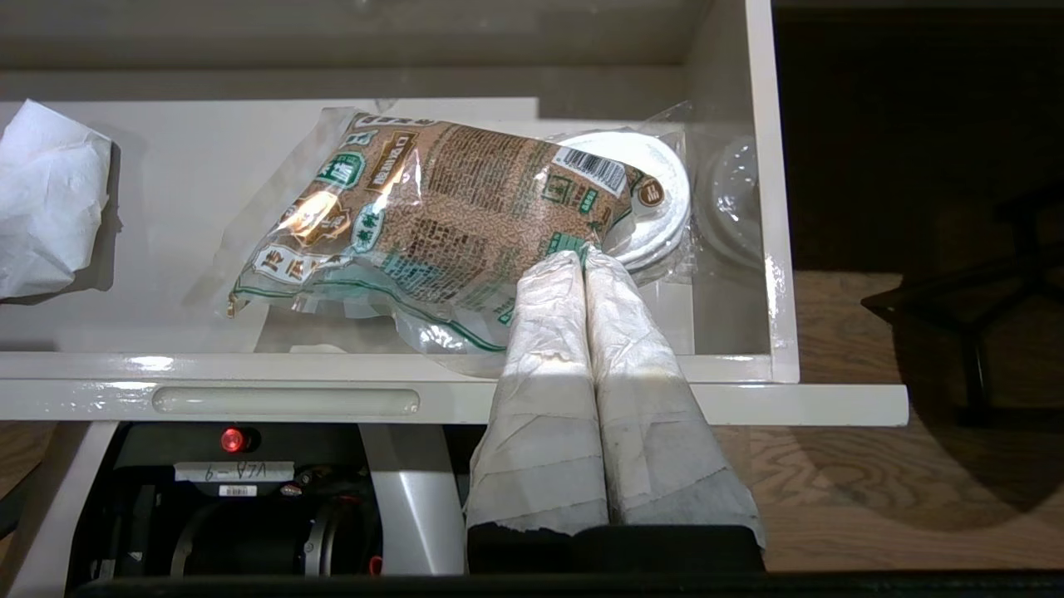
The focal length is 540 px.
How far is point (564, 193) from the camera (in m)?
0.262
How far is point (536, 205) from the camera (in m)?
0.264
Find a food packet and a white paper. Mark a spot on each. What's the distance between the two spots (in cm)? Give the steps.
Food packet: at (441, 202), depth ≈ 26.8 cm
White paper: at (53, 150), depth ≈ 29.8 cm
Gap across the image ≈ 22.2 cm
Depth gap = 29.8 - 26.8 = 3.0 cm
Distance = √(gap across the image² + depth gap²) = √(22.2² + 3.0²) = 22.4 cm
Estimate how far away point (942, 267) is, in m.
0.811
